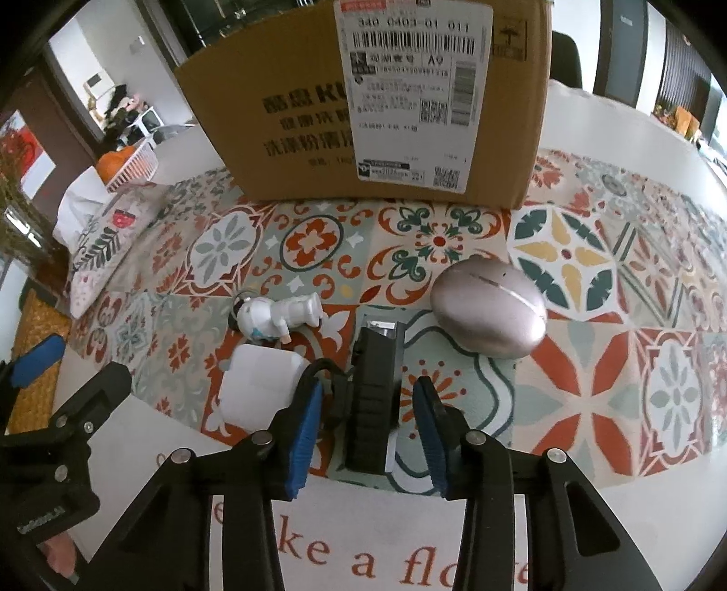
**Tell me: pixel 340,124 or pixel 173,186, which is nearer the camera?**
Pixel 340,124.

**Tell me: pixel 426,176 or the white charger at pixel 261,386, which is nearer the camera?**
The white charger at pixel 261,386.

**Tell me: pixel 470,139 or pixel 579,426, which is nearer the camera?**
Pixel 579,426.

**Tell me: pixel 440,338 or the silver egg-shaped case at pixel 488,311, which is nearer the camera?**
The silver egg-shaped case at pixel 488,311.

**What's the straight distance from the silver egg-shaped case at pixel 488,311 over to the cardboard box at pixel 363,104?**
0.129 m.

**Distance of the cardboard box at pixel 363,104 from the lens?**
0.125 m.

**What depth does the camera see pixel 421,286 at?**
0.163 m.

